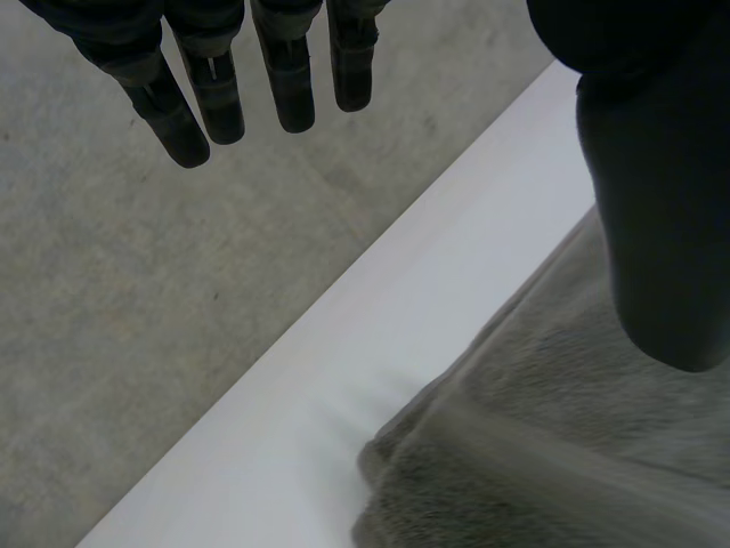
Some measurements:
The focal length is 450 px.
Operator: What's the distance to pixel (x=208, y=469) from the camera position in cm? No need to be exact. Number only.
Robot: 44
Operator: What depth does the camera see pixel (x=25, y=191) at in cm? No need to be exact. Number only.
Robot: 48
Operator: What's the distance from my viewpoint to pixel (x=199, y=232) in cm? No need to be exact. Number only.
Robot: 56
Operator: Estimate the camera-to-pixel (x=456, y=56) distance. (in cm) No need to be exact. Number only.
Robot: 73
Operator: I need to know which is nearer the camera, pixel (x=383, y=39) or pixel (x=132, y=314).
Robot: pixel (x=132, y=314)
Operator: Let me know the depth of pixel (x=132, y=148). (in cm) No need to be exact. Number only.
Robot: 52
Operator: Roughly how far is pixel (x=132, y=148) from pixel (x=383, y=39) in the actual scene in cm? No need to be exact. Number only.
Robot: 39
